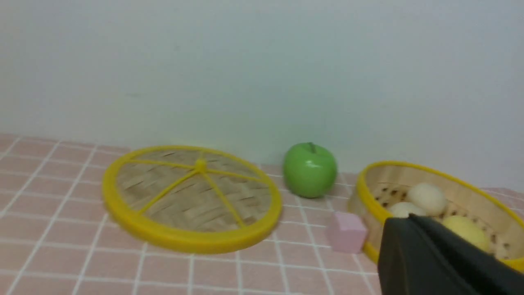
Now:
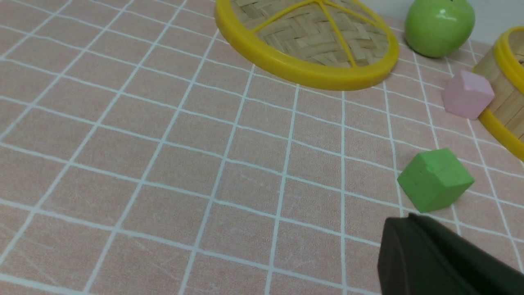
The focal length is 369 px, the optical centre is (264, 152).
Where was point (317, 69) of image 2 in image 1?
[208, 237]
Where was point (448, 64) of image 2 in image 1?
[327, 201]
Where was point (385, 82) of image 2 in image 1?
[275, 232]
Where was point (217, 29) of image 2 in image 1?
[105, 213]
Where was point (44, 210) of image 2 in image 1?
out of view
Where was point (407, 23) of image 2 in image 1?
[285, 173]
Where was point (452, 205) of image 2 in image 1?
out of view
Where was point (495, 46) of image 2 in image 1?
[357, 187]
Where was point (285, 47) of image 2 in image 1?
[175, 221]
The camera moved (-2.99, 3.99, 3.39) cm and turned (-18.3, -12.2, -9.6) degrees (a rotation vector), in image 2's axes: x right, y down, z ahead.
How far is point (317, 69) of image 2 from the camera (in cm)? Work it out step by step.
Same point in image 1: (208, 237)
Lens distortion: small
Without the rotation = (208, 237) rotated by (18.3, 12.2, 9.6) degrees = (284, 114)
Disparity in y = 114 - 69 = 45 px
Pixels from centre = 114 - 152 = -38 px
Depth = (focal length · move down - pixels from centre · move ahead) / disparity = (369 · 3.99 - (-38) · 3.39) / 45 = (1472.31 - (-128.82)) / 45 = 1601.13 / 45 = 35.6 cm
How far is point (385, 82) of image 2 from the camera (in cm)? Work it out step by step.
Same point in image 1: (275, 232)
Lens distortion: small
Without the rotation = (275, 232) rotated by (18.3, 12.2, 9.6) degrees = (351, 121)
Disparity in y = 121 - 82 = 39 px
Pixels from centre = 121 - 152 = -31 px
Depth = (focal length · move down - pixels from centre · move ahead) / disparity = (369 · 3.99 - (-31) · 3.39) / 39 = (1472.31 - (-105.09)) / 39 = 1577.4 / 39 = 40.4 cm
